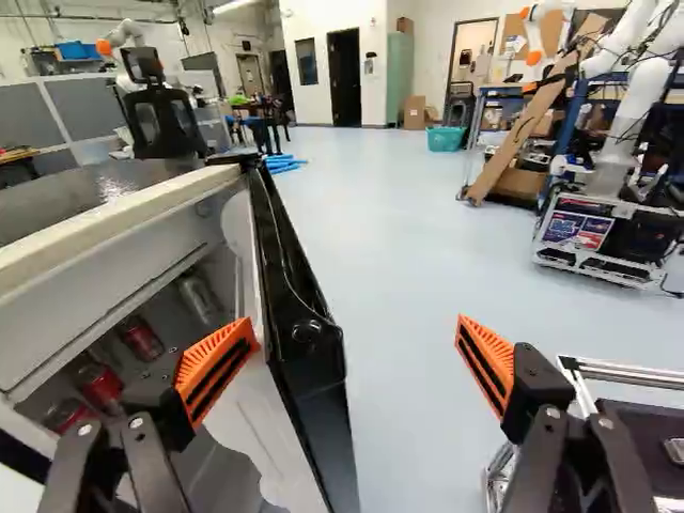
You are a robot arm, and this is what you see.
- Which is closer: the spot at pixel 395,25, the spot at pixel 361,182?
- The spot at pixel 361,182
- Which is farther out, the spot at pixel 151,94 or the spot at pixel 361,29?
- The spot at pixel 361,29
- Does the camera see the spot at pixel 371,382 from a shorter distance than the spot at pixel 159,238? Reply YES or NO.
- NO
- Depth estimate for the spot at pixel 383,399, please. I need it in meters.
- 0.88 m
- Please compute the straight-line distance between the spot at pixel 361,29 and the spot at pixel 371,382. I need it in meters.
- 7.26 m
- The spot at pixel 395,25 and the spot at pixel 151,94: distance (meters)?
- 6.08 m
